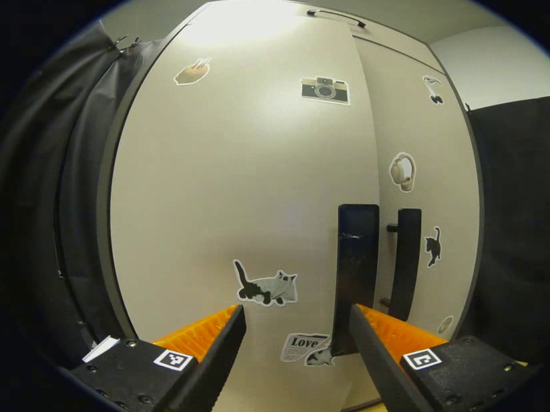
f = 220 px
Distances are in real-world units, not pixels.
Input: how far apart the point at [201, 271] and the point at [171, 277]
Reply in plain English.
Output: They're about 0.030 metres apart.
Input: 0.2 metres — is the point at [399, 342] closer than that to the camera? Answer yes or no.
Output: Yes.
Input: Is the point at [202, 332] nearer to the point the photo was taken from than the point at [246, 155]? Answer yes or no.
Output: Yes.
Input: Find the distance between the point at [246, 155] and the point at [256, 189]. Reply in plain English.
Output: Close to 0.033 metres.
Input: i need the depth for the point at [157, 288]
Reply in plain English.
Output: 0.154 metres or so.
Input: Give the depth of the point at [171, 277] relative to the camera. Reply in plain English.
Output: I'd estimate 0.156 metres.
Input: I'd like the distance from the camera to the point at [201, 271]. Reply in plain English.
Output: That's 0.157 metres.
